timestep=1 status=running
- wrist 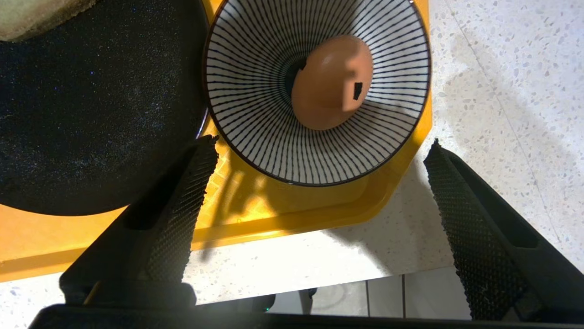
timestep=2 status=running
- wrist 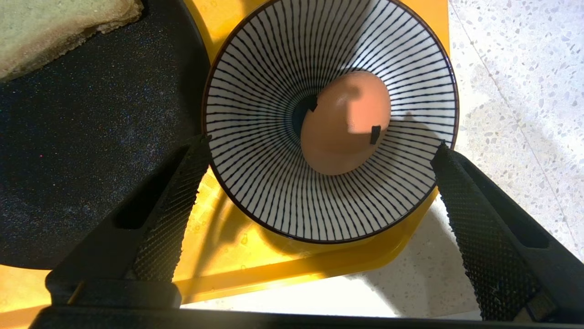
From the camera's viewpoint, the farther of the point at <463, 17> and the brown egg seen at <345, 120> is the point at <463, 17>.
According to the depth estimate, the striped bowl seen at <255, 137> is 6.3 inches from the camera.
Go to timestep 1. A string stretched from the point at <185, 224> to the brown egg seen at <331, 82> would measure 4.3 inches.
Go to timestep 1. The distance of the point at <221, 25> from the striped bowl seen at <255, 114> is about 2.1 inches.
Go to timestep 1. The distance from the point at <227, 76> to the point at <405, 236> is 7.5 inches.
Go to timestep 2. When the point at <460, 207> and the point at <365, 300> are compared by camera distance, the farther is the point at <365, 300>.
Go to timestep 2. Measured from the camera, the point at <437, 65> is 5.3 inches away.
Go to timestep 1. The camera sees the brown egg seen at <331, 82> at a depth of 6.4 inches.
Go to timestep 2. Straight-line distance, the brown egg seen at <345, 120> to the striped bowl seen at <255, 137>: 1.9 inches.
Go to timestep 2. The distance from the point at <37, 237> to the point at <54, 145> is 2.4 inches.
